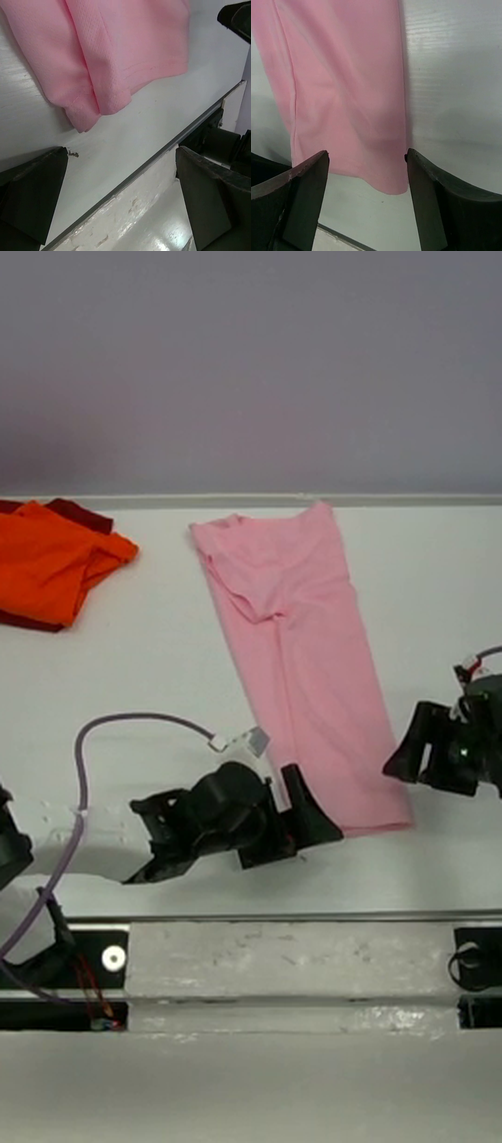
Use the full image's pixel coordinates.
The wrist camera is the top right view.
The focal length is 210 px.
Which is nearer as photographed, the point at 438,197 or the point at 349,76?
the point at 438,197

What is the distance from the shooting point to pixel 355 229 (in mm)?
263

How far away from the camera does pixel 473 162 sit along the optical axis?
0.166 metres

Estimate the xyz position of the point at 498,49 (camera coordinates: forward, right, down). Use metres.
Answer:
(0.137, 0.081, -0.051)

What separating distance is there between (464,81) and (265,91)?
246mm

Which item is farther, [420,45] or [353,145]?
[353,145]

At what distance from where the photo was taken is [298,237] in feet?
0.291

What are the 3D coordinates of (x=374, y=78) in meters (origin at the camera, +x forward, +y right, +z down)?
(0.181, -0.002, -0.041)

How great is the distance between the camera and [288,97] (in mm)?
251

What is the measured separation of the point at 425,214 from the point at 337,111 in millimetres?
149

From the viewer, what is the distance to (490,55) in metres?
0.140

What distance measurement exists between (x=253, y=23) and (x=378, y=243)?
307mm

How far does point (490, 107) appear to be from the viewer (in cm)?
14.9

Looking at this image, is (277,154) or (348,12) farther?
(277,154)

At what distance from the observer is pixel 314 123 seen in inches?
9.39

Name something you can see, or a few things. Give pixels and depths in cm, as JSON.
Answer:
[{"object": "pink t-shirt", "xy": [348, 78], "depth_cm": 19.8}]

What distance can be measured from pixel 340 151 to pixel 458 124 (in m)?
0.127

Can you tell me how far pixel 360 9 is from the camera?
6.84 inches
